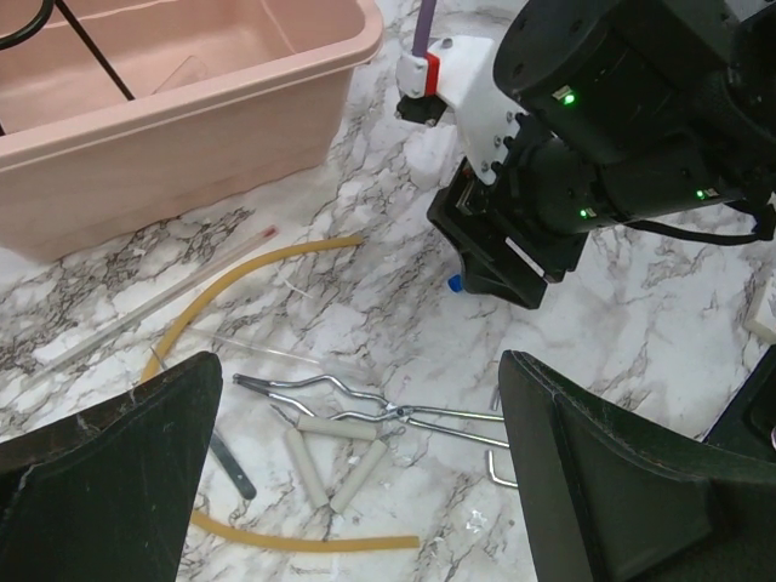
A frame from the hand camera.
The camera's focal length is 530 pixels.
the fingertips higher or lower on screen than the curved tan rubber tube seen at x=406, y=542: higher
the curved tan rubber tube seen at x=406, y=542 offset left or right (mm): 20 right
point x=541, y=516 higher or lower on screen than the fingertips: lower
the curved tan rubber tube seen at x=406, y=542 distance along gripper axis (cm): 2
